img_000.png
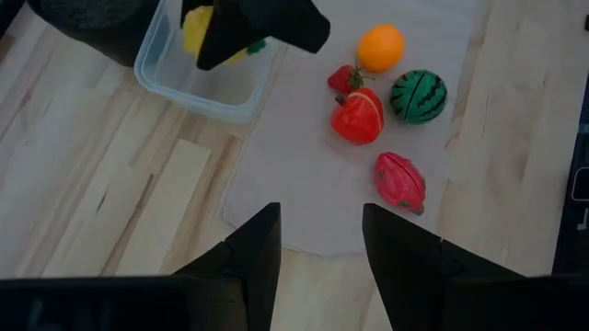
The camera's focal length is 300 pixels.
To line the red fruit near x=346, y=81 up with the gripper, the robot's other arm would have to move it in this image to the left.
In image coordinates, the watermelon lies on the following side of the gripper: right.
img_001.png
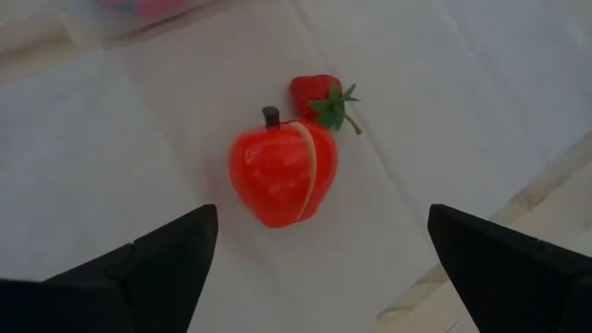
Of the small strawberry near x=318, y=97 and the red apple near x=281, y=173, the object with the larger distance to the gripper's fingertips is the small strawberry.
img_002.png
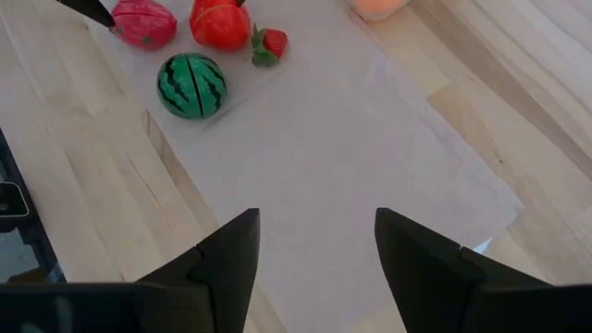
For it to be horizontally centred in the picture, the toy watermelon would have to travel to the right.
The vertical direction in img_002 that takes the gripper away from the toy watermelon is down.
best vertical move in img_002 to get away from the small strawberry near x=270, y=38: down
